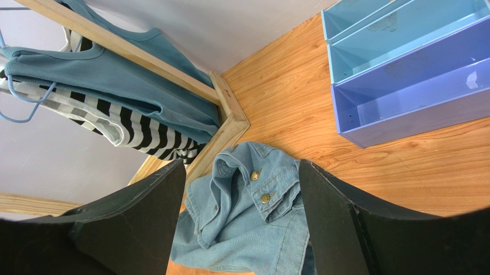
Please estimate how far the tray at <402, 34> lies ahead of the gripper tips along its pointing axis. A rough figure will do. Answer in a sentence.
=> In the pointing direction, the distance still to close between the jaws and the tray at <402, 34> is 10 in.
Relative to where the hand is now, is the tray at <402, 34> left or right? Answer in a sentence.
=> To reach the tray at <402, 34>, the hand has to go right.
